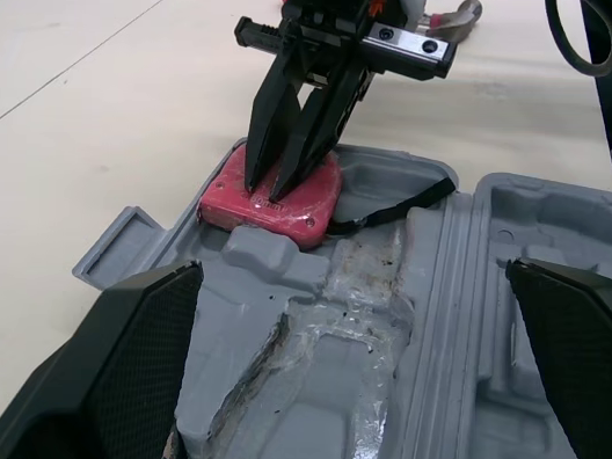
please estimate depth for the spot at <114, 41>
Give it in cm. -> approximately 42.4 cm
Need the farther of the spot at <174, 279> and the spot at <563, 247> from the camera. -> the spot at <563, 247>
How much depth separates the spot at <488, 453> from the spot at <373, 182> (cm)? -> approximately 8.6 cm
